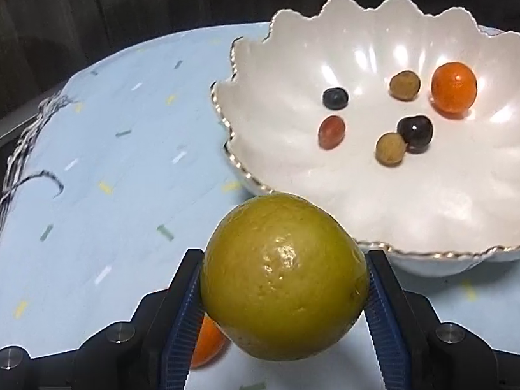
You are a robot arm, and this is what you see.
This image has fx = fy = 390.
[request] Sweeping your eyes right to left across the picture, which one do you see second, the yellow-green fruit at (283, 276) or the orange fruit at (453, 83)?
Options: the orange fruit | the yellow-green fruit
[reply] the yellow-green fruit
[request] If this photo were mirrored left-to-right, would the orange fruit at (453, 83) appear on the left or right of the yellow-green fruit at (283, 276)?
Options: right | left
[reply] left
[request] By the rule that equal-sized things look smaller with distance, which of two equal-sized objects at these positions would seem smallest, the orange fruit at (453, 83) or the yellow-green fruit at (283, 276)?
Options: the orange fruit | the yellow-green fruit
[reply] the orange fruit
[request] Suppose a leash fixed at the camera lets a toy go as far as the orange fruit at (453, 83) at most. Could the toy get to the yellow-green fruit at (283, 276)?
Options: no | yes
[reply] yes
